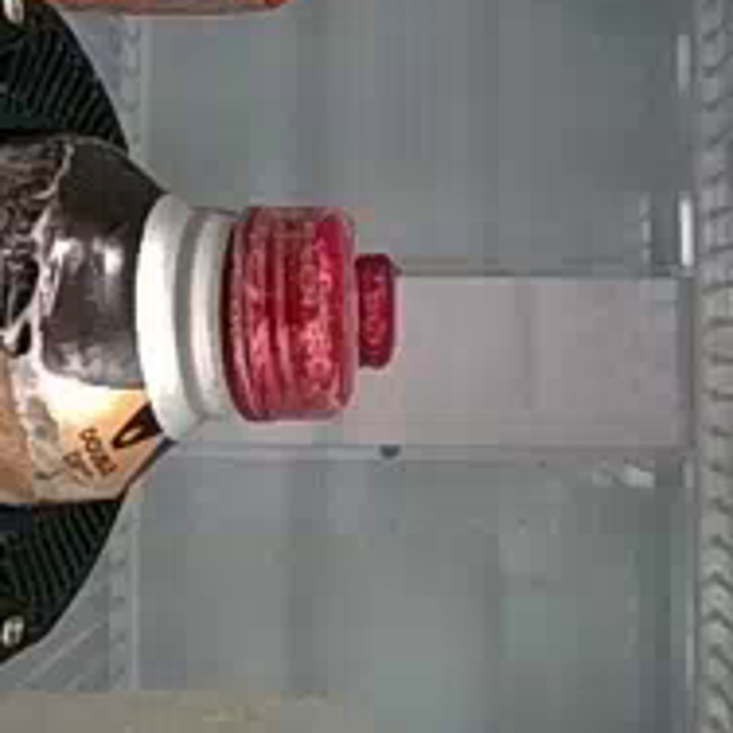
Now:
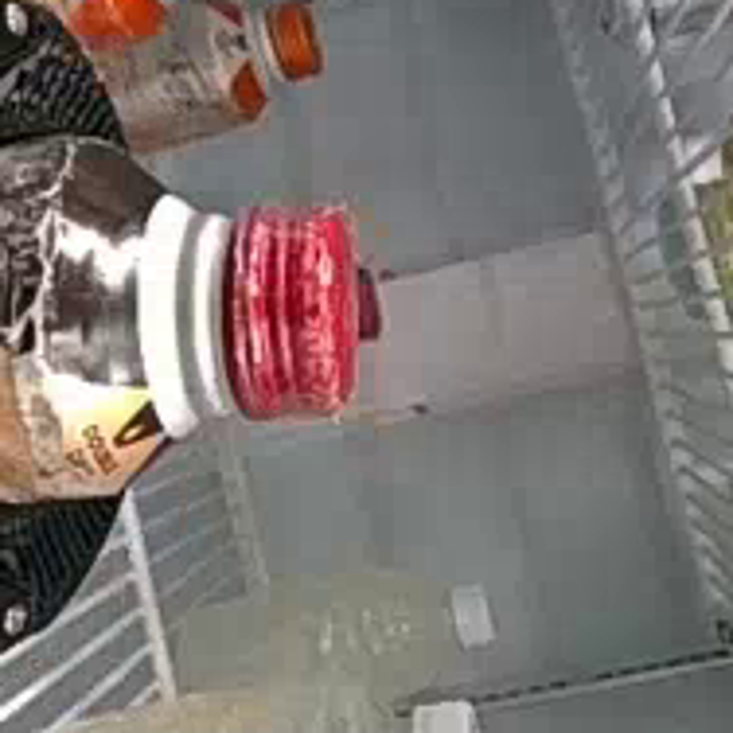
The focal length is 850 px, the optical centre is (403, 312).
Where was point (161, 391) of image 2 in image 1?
moved
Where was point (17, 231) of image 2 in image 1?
moved
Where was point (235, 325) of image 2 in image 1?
moved
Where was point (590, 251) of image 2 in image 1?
[662, 302]
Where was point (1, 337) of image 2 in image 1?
moved
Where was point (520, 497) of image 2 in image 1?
[497, 594]
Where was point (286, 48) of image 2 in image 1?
out of view
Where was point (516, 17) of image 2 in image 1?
out of view
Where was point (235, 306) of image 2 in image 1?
moved
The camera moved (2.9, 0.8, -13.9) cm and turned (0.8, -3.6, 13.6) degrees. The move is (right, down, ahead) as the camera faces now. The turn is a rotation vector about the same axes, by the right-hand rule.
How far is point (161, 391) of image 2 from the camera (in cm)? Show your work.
Same point in image 1: it moved, so can't triangulate
Depth by eye ≈ 14.7 cm
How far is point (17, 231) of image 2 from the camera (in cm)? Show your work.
Same point in image 1: it moved, so can't triangulate
Depth by eye ≈ 13.6 cm
